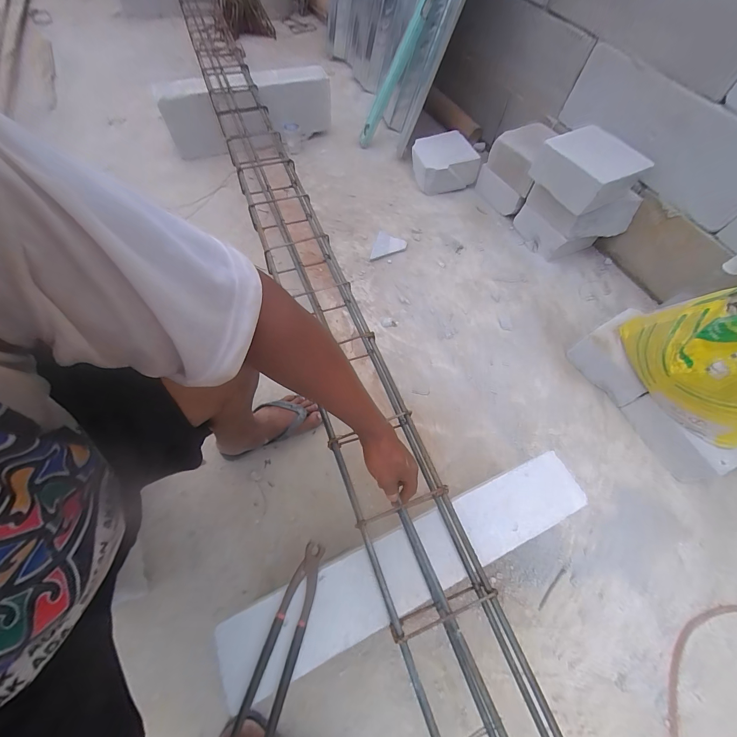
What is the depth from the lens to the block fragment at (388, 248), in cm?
107.2
